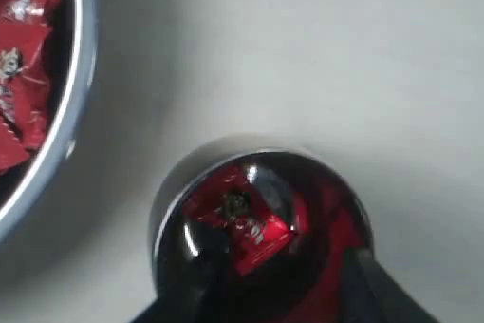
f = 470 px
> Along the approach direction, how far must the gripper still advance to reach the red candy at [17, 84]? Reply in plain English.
The gripper's remaining advance to be level with the red candy at [17, 84] is 5.6 cm.
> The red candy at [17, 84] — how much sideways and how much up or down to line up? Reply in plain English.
Lining up the fingers on the red candy at [17, 84] means moving them 8.9 cm to the left and 3.9 cm up.
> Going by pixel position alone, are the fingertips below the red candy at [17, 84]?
Yes.
